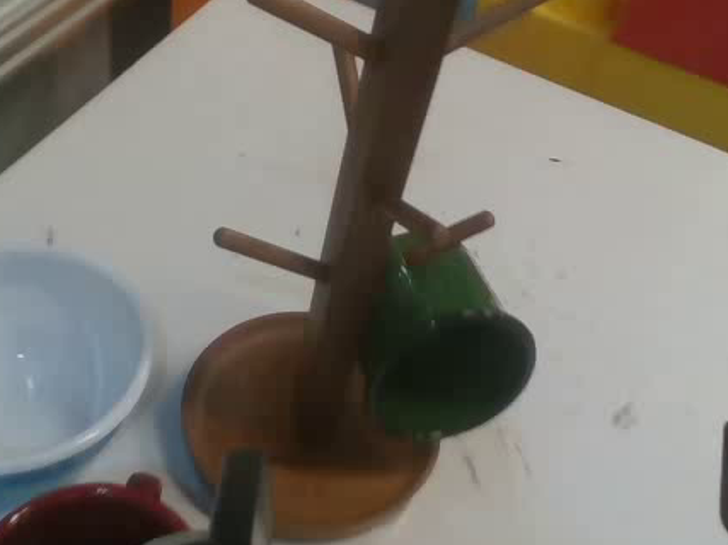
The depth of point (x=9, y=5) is 81.5 centimeters.
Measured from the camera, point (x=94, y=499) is 45.2 centimeters away.
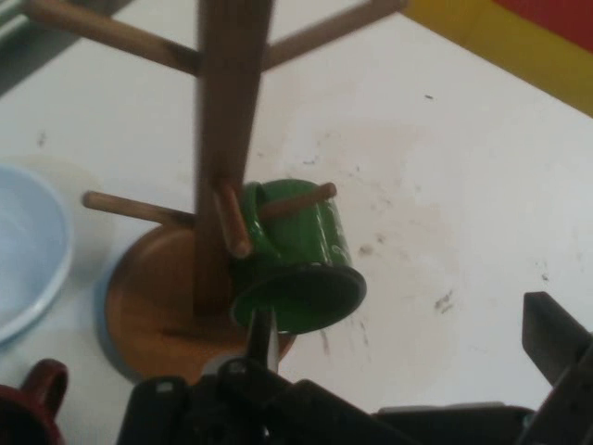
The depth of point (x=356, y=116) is 57.6 centimeters.
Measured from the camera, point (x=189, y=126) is 53.3 centimeters away.
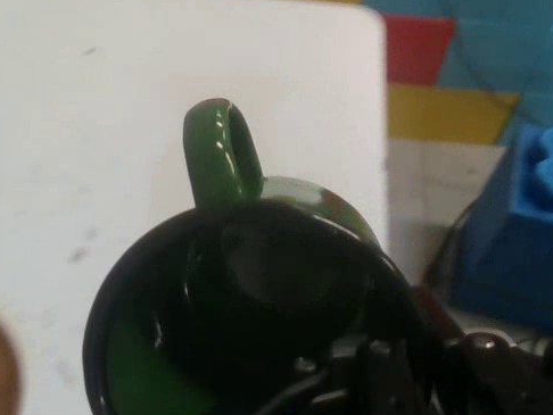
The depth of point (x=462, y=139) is 137.4 centimeters.
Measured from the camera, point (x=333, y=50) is 66.1 centimeters away.
